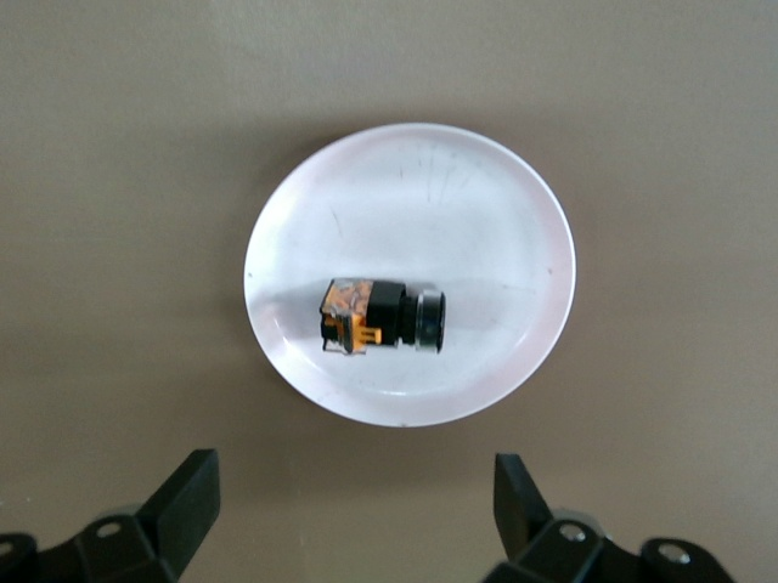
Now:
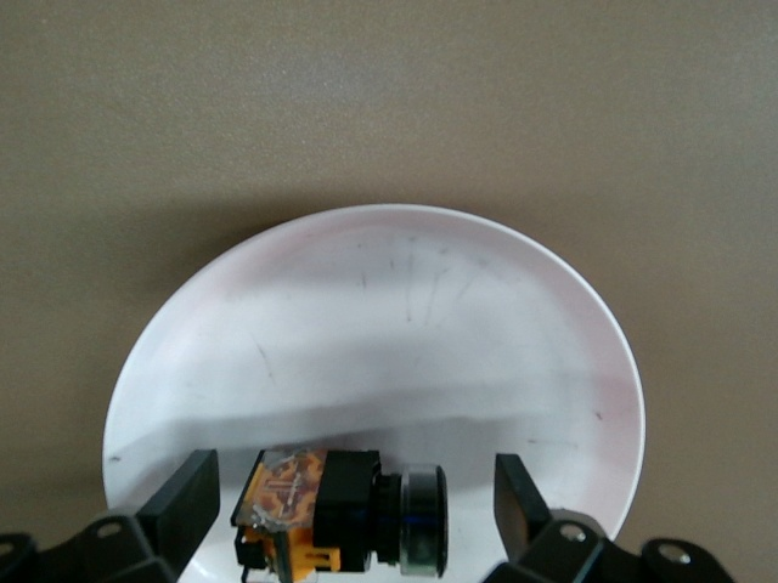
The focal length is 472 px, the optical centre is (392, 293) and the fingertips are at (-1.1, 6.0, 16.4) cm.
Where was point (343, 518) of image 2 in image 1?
[383, 312]
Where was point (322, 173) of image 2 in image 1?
[377, 99]
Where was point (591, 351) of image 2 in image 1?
[547, 228]
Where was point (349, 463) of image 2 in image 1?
[387, 285]
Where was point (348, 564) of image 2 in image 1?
[385, 340]
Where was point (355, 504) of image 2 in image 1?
[391, 306]
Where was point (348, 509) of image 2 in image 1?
[386, 308]
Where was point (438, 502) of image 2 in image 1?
[439, 311]
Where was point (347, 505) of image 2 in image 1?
[386, 306]
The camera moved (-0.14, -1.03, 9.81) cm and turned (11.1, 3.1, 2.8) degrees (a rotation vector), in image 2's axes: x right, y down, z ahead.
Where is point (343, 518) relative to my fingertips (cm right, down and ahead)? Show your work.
Match in image 1: (383, 312)
Lens distortion: small
Without the rotation = (383, 312) rotated by (-11.1, -3.1, -2.8) degrees = (360, 407)
Shift in y = 407 - 518 = -111 px
Pixels from centre = 407 - 293 = 114 px
Depth = (focal length * move down - pixels from centre * move ahead) / shift = (472 * (-1.03) - 114 * 9.81) / (-111) = (-486.16 - 1118.34) / (-111) = -1604.5 / (-111) = 14.5 cm
Right of the camera = (x - centre x) * depth / focal length = (343 - 392) * 14.5 / 472 = -1.5 cm
Down from the camera = (y - centre y) * depth / focal length = (518 - 293) * 14.5 / 472 = 6.9 cm
From the fingertips = (right, down, depth) - fingertips = (-1.5, 6.9, 14.5) - (-1.1, 6.0, 16.4) = (-0.4, 0.9, -1.9) cm
Between the fingers? yes
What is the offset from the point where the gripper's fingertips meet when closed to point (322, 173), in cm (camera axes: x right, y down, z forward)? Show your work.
Match in image 1: (377, 99)
Lens distortion: small
Without the rotation = (377, 99) rotated by (-11.1, -3.1, -2.8) degrees = (346, 200)
Shift in y = 200 - 173 = 27 px
Pixels from centre = 200 - 293 = -93 px
Depth = (focal length * move down - pixels from centre * move ahead) / shift = (472 * (-1.03) - (-93) * 9.81) / 27 = (-486.16 - (-912.33)) / 27 = 426.17 / 27 = 15.8 cm
Right of the camera = (x - centre x) * depth / focal length = (322 - 392) * 15.8 / 472 = -2.3 cm
Down from the camera = (y - centre y) * depth / focal length = (173 - 293) * 15.8 / 472 = -4.0 cm
From the fingertips = (right, down, depth) - fingertips = (-2.3, -4.0, 15.8) - (-1.1, 6.0, 16.4) = (-1.2, -10.0, -0.6) cm
Between the fingers? no
